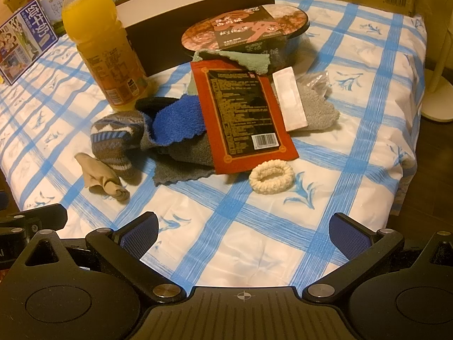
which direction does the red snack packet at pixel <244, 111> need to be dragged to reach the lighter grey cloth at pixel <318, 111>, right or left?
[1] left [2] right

2

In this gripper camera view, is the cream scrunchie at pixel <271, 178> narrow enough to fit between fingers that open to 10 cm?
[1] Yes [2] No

1

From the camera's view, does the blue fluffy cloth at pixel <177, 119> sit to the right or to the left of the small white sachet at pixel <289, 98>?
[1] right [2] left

2

